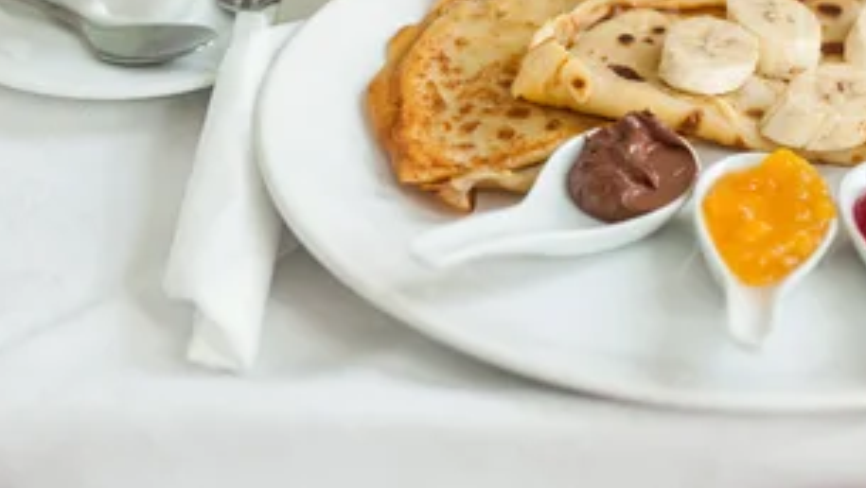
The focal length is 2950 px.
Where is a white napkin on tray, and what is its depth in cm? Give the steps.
Position in the image: (228, 208)
Opposite edges: (214, 367), (248, 12)
Size in the image = √((248 − 214)² + (367 − 12)²) = 357 px
Physical size ≈ 10.5 cm
Depth = focal length × physical size ÷ size in the image = 2950 × 10.5 ÷ 357 = 86.8 cm
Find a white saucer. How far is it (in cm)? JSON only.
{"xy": [26, 32], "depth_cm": 98.9}
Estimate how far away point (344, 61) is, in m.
0.944
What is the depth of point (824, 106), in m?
0.907
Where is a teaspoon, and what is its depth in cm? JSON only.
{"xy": [92, 32], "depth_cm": 97.5}
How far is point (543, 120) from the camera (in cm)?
91.5
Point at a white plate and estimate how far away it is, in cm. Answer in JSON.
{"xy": [668, 279], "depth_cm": 85.5}
